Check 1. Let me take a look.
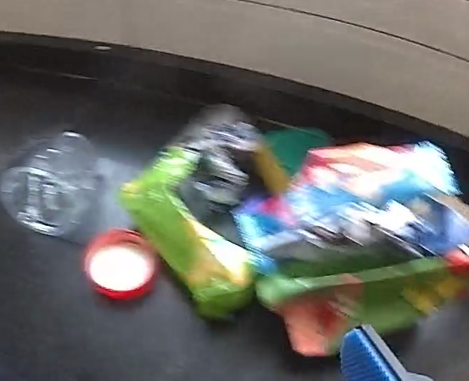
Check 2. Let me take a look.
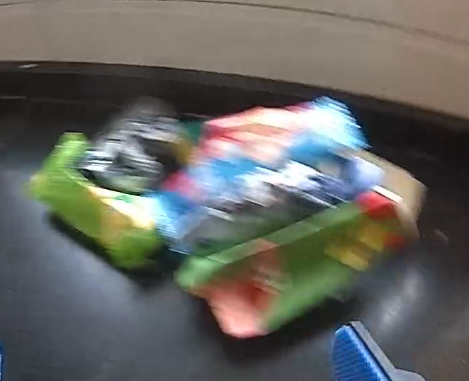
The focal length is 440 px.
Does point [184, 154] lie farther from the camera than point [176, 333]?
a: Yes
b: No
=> a: Yes
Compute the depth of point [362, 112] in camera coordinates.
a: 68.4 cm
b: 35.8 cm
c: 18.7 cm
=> b: 35.8 cm
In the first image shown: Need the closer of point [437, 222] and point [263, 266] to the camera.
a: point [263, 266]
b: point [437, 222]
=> b: point [437, 222]
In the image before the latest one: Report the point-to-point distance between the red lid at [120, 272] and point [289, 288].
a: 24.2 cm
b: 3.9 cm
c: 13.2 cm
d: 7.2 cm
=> c: 13.2 cm
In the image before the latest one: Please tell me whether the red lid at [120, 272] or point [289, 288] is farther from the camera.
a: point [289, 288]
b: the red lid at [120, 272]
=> b: the red lid at [120, 272]
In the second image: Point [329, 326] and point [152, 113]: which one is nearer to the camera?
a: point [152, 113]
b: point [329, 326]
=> b: point [329, 326]
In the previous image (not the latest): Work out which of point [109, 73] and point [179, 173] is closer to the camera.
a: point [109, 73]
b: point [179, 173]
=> b: point [179, 173]
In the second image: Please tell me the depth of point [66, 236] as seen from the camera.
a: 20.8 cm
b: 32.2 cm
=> b: 32.2 cm
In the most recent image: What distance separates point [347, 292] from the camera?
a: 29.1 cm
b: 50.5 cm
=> a: 29.1 cm
